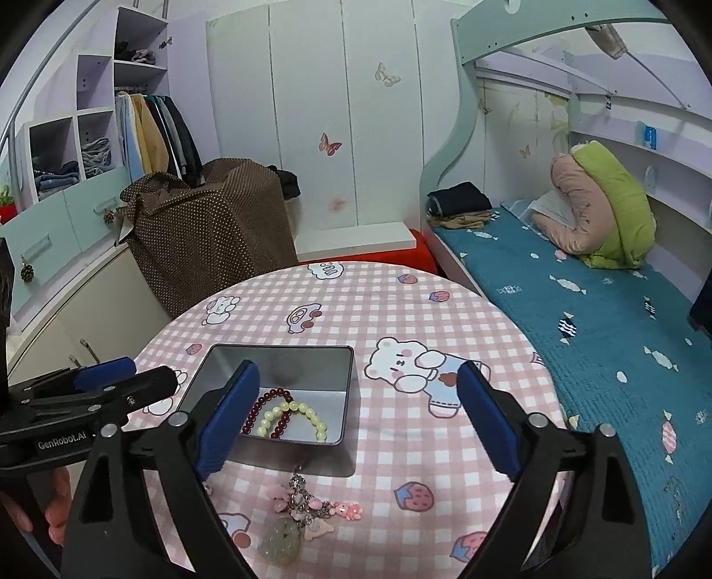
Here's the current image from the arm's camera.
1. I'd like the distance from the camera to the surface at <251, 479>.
189 millimetres
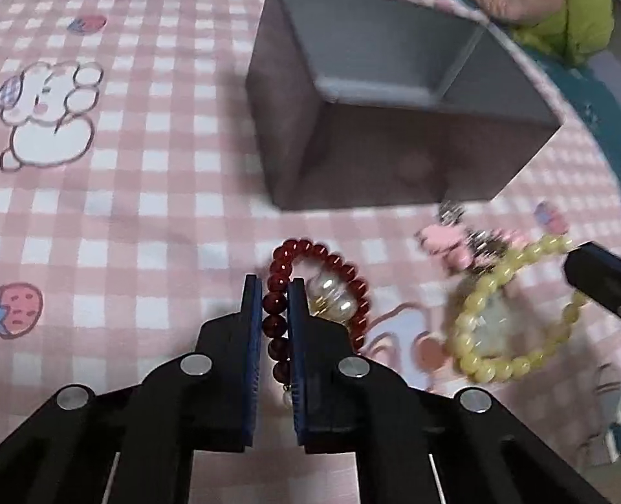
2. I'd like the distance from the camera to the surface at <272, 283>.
128 millimetres
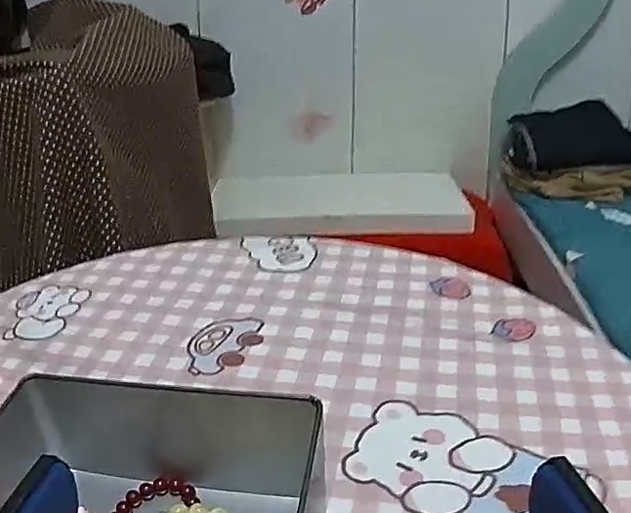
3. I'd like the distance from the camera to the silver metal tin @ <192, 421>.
259 millimetres
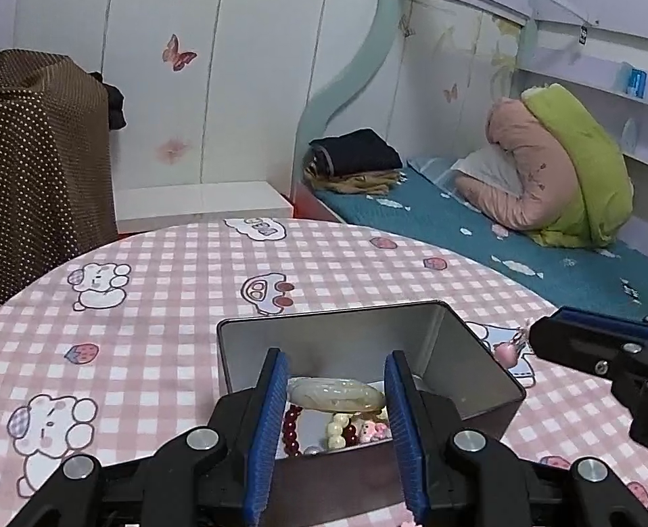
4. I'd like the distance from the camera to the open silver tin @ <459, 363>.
244 millimetres
